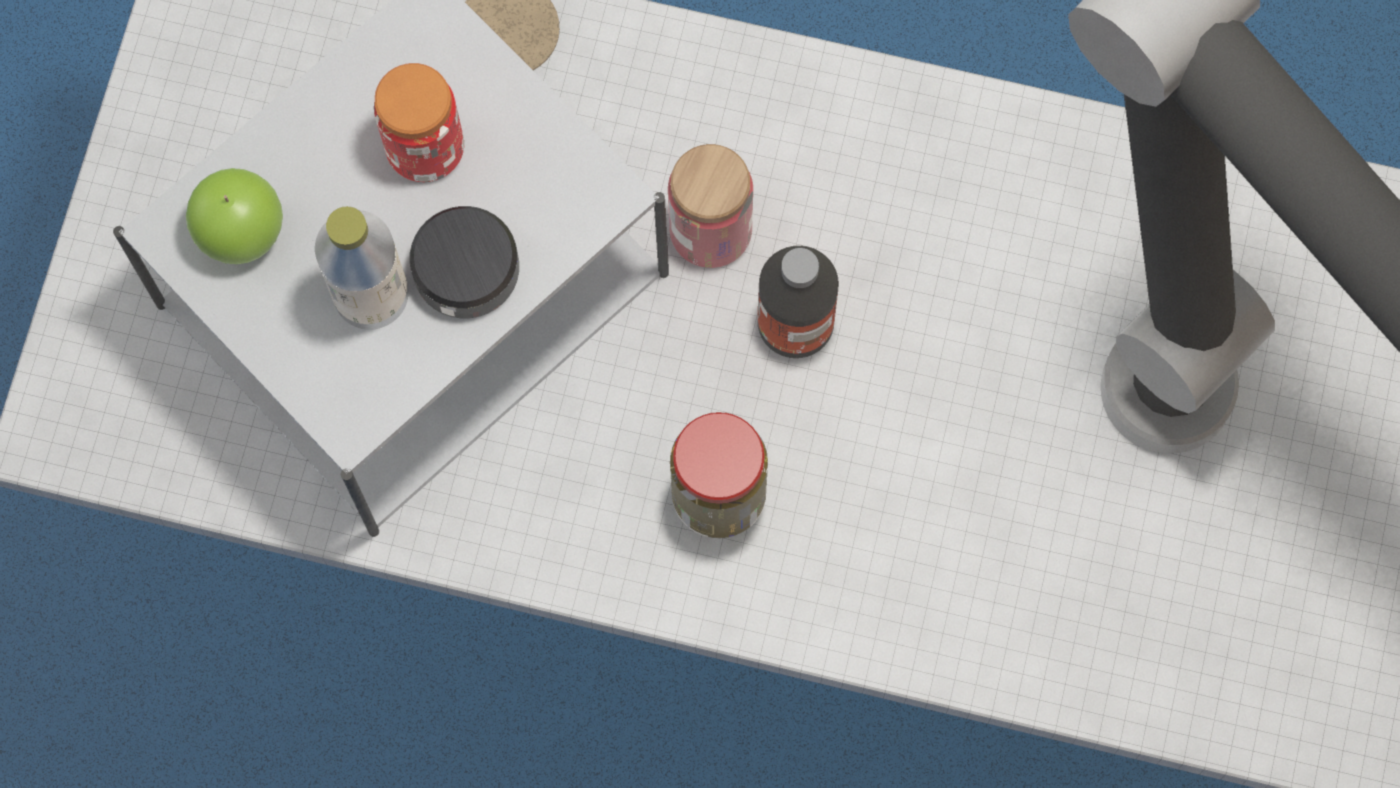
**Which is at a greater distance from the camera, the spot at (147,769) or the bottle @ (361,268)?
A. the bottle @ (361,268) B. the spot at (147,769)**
B.

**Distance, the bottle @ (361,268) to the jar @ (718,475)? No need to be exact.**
1 ft

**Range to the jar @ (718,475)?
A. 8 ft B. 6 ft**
A.

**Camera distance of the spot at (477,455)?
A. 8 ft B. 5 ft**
A.

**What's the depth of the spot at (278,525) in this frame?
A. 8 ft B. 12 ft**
A.

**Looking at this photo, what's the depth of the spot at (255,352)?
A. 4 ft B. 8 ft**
B.

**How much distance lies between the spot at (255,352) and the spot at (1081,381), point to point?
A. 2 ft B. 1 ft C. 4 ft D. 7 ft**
A.

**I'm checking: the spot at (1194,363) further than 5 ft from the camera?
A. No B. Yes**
B.

